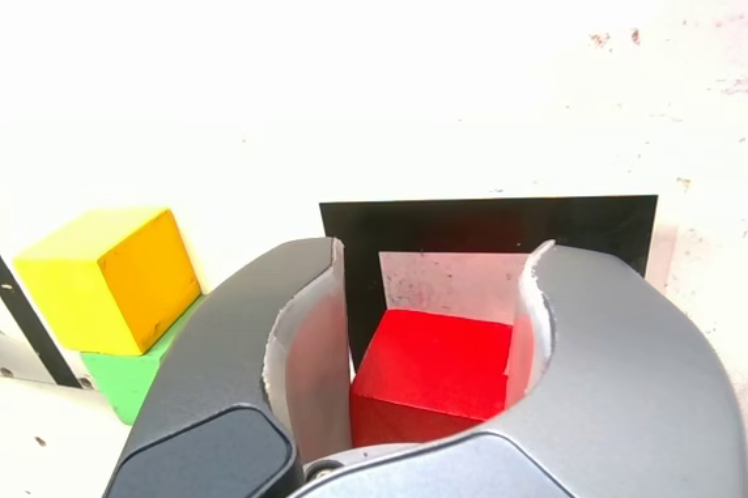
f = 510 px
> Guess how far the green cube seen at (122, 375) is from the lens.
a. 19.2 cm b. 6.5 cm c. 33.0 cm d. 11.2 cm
a.
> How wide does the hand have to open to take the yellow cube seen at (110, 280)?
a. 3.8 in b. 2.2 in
b.
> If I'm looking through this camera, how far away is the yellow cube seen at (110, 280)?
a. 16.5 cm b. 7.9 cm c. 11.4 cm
a.
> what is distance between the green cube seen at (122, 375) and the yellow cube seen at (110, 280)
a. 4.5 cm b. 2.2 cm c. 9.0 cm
a.
